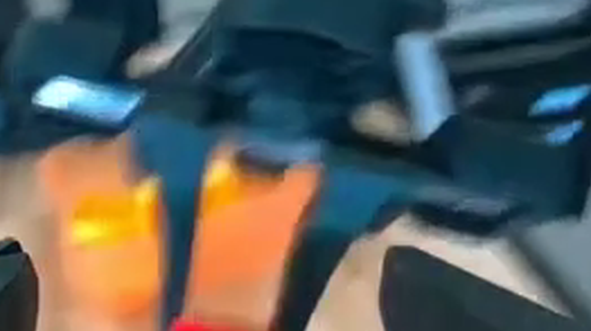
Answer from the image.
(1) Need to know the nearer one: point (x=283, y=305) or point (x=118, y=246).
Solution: Point (x=283, y=305) is in front.
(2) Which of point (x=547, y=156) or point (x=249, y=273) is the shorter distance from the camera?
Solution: Should be point (x=547, y=156).
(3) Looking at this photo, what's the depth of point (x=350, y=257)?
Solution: It's 0.528 m away.
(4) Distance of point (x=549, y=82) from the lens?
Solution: It's roughly 0.765 m from the lens.
